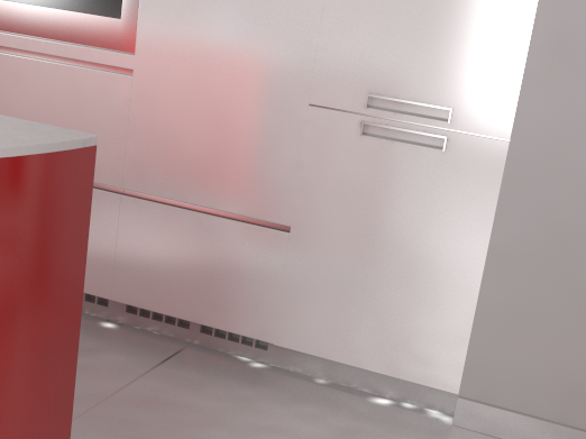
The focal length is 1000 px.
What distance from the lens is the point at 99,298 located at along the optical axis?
3.44m

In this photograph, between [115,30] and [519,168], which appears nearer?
[519,168]

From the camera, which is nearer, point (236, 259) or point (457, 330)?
point (457, 330)

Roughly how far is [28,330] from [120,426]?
2.99ft

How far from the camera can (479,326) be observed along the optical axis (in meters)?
2.93

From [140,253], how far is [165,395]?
22.8 inches

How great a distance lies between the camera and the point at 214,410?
2839mm

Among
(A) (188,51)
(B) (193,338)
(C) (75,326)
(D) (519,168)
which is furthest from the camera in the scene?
(B) (193,338)

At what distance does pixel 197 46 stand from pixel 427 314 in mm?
1080

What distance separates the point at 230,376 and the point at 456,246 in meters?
0.81

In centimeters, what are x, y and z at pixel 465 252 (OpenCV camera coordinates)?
(50, 10, 291)

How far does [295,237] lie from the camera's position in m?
3.08

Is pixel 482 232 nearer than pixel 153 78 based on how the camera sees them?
Yes

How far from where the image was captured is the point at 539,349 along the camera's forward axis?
2.88 metres

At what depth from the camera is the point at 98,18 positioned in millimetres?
3189

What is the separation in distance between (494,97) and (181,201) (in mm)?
1037

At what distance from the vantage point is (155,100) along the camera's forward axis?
3167mm

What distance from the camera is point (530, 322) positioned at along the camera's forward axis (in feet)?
9.43

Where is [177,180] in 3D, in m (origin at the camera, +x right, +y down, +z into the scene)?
(-0.37, -0.13, 3.19)

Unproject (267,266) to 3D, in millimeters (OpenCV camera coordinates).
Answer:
(-80, 149, 3128)

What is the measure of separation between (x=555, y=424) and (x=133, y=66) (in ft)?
5.53

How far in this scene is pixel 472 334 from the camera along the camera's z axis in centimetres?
294

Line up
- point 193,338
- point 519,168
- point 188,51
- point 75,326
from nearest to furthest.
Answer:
point 75,326 → point 519,168 → point 188,51 → point 193,338
